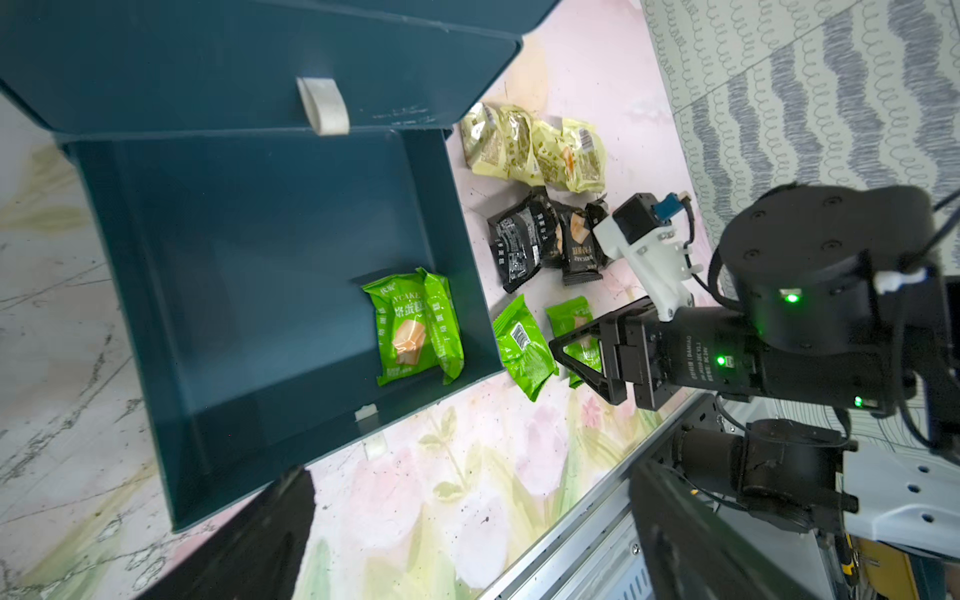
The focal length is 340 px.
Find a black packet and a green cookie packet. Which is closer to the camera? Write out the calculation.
Black packet: pixel (581, 265), depth ≈ 35.9 cm
Green cookie packet: pixel (525, 355), depth ≈ 30.2 cm
Comparison: 30.2 < 35.9
Answer: green cookie packet
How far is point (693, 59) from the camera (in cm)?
57.1
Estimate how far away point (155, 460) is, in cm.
18.7
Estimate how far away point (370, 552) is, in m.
0.234
